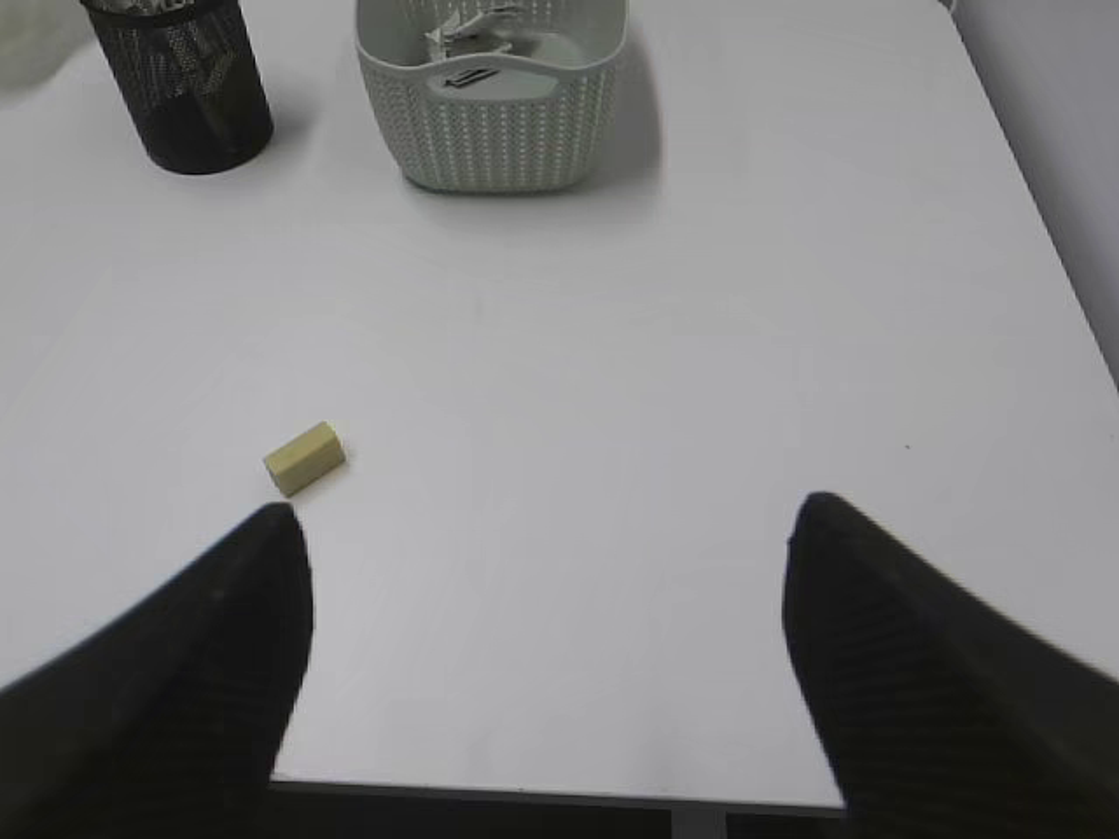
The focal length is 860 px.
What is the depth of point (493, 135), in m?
0.460
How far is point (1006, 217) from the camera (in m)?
0.499
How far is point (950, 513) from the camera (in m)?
0.379
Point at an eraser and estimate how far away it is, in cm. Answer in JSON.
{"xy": [303, 457], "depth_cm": 36.4}
